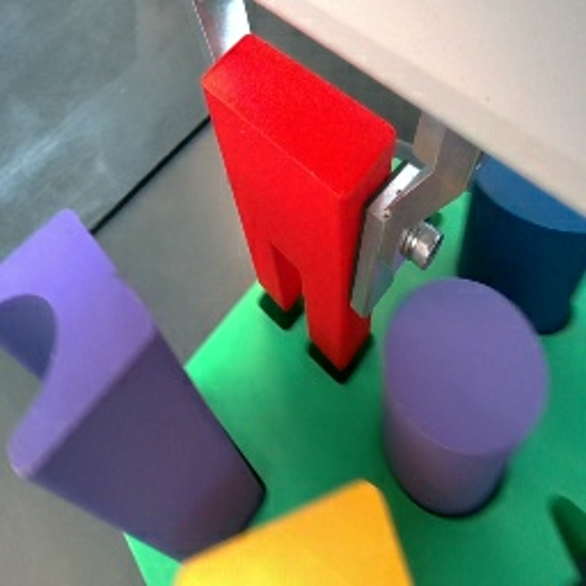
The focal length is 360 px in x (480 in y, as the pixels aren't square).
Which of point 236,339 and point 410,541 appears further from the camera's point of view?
point 236,339

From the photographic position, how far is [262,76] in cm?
11.8

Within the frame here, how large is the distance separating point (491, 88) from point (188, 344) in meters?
0.24

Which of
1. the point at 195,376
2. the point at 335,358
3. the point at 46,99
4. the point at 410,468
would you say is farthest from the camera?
the point at 46,99

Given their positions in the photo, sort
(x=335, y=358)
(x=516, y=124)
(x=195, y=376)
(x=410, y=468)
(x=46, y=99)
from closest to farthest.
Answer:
(x=516, y=124), (x=410, y=468), (x=335, y=358), (x=195, y=376), (x=46, y=99)

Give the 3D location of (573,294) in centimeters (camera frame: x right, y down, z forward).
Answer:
(12.2, 0.0, 15.1)

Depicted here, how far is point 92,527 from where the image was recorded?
0.711ft

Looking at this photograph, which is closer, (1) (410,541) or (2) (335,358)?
(1) (410,541)

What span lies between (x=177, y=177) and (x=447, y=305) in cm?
31.3

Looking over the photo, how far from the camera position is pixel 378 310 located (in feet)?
0.62

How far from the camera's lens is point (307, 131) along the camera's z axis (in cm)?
10.6

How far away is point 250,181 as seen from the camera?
0.14 m

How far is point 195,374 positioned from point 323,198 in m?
0.12

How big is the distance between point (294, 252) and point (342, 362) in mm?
55

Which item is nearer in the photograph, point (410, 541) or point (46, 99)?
point (410, 541)

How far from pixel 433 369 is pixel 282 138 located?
0.240ft

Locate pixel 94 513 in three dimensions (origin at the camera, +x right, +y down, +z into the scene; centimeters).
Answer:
(-4.7, 4.0, 8.6)

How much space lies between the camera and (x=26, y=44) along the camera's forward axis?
1.144 ft

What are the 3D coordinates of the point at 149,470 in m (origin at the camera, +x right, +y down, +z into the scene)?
(-0.036, 0.036, 0.095)

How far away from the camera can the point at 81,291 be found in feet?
0.30

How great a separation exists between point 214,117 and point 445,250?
0.14 m

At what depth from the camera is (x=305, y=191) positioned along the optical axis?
10.7cm

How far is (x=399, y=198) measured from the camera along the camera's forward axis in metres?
0.10
